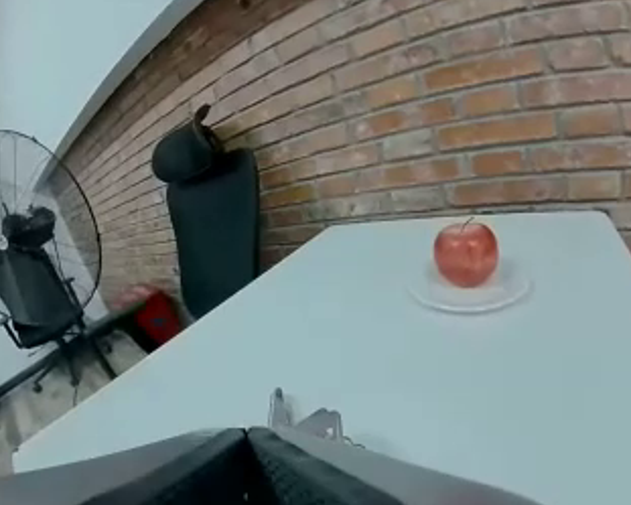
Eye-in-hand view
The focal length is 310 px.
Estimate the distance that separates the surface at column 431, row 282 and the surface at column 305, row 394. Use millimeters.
It's about 238 mm.
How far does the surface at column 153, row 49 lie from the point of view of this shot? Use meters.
0.890 m from the camera.
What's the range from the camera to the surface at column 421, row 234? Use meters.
About 0.618 m.
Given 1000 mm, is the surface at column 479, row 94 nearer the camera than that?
yes
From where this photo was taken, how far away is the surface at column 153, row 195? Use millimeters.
It's about 1240 mm away.
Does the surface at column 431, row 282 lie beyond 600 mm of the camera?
no
